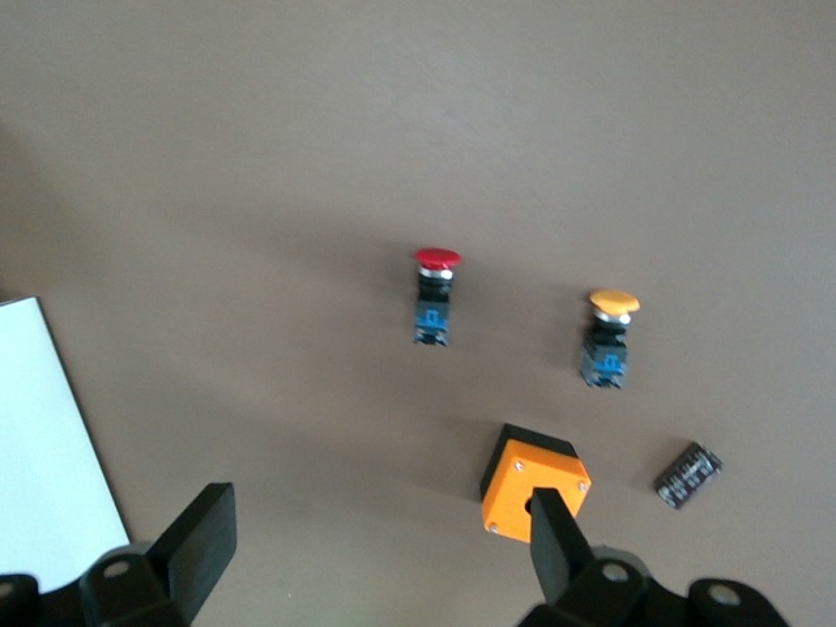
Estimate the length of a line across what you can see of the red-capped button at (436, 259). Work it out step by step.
Real size ≈ 3.6 cm
Edge pixels: (417, 259), (460, 259)
Size in pixels = 460 − 417 = 43 px
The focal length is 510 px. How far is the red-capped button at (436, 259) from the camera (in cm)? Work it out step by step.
Distance = focal length × real size / size in pixels = 510 × 3.6 / 43 = 42.7 cm
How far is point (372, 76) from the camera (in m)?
0.407
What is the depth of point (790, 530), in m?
0.513
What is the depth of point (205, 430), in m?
0.501
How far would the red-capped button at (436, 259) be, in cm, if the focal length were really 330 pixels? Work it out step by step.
Distance = focal length × real size / size in pixels = 330 × 3.6 / 43 = 27.6 cm
